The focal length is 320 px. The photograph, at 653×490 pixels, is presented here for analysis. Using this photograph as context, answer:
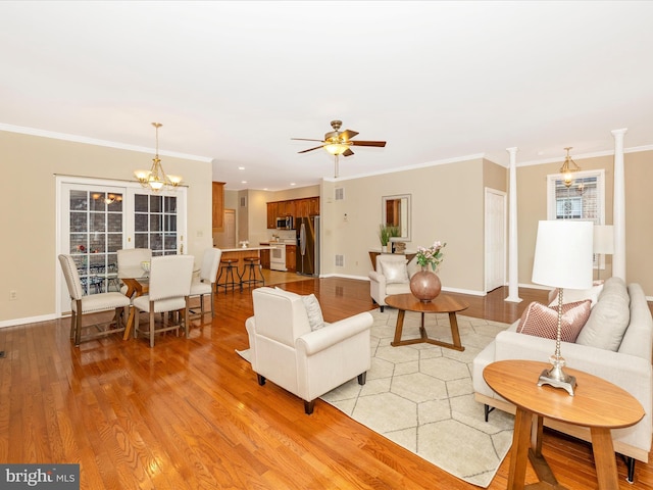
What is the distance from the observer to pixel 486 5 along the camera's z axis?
2.15 m

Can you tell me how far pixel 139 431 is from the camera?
2143 mm

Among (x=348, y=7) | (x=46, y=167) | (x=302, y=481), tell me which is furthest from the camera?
(x=46, y=167)

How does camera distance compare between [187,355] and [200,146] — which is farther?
[200,146]

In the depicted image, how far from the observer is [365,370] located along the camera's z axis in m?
2.75

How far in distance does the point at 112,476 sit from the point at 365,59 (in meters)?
3.43

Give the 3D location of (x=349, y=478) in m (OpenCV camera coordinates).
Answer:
(0.13, 1.27, 1.73)

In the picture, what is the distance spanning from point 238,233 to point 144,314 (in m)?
6.77

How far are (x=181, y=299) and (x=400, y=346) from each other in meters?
2.78

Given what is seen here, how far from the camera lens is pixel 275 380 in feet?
8.33

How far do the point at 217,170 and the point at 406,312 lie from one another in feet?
18.5

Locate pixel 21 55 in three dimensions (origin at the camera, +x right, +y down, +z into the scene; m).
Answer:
(-2.59, -1.61, 2.70)

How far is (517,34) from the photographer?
97.0 inches

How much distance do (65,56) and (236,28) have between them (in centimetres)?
160

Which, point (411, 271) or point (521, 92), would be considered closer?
point (521, 92)

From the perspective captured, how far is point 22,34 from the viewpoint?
2424 mm

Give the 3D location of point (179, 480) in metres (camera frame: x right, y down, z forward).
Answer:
(-0.80, 1.27, 1.72)

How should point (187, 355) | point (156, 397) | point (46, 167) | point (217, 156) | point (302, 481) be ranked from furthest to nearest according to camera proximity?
point (217, 156)
point (46, 167)
point (187, 355)
point (156, 397)
point (302, 481)

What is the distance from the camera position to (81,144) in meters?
4.94

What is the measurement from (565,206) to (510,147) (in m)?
2.10

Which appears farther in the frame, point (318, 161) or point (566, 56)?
point (318, 161)

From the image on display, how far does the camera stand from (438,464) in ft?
5.99

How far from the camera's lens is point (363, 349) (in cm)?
272
